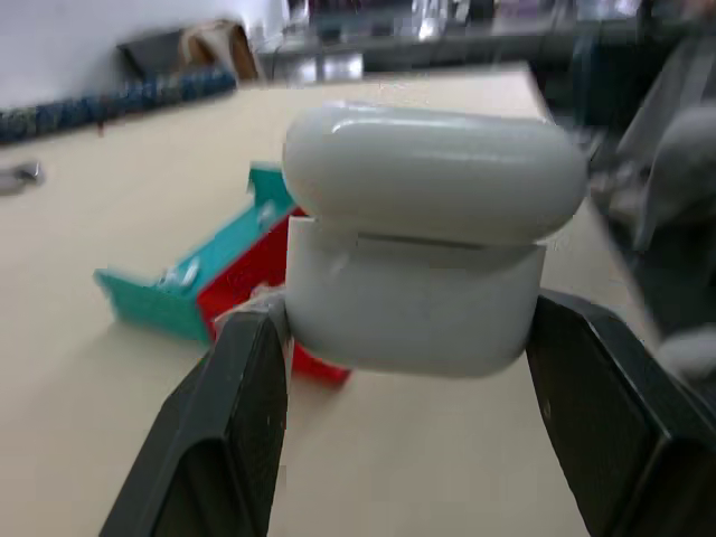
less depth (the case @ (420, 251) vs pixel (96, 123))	case @ (420, 251)
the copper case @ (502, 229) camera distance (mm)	Not in the image.
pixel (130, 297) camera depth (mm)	240
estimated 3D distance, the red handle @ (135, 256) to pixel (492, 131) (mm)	Not in the image.
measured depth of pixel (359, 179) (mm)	72
